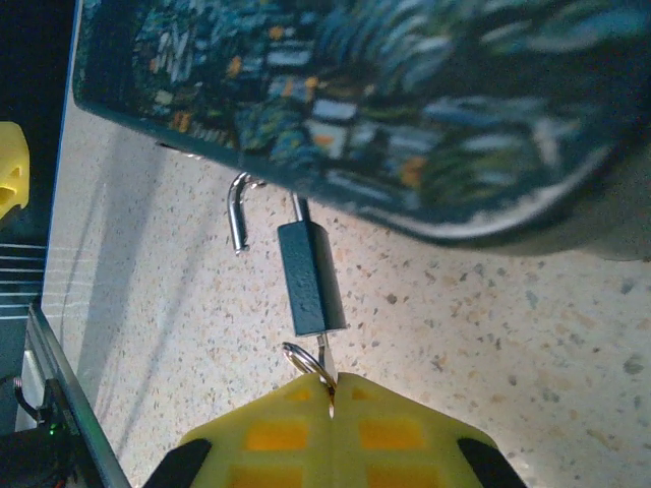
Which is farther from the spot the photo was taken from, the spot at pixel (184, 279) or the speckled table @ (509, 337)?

Farther: the spot at pixel (184, 279)

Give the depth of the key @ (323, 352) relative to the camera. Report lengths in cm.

I'd say 9.1cm.

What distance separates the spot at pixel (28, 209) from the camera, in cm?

That's 58.4cm.

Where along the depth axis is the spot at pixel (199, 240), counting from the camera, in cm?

22.3cm from the camera.

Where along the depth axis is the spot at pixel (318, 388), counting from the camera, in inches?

3.2in from the camera.

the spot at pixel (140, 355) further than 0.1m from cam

yes

